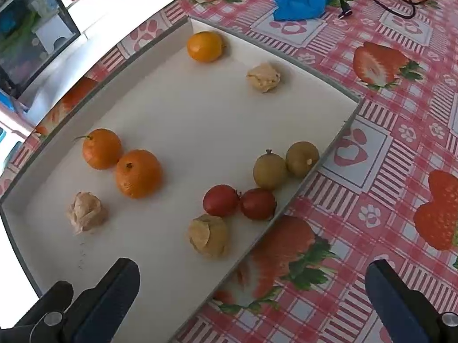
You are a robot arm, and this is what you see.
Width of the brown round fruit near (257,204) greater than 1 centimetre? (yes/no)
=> Yes.
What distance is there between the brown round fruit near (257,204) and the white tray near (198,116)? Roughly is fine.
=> 11 centimetres.
